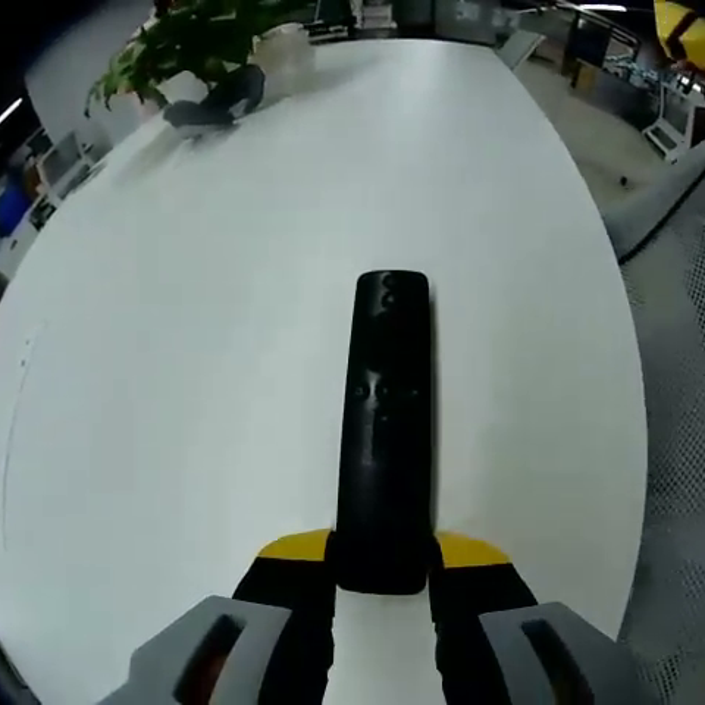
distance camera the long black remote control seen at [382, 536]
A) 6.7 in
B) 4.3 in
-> B) 4.3 in
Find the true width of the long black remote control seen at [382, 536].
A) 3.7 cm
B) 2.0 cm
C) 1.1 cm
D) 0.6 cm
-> A) 3.7 cm
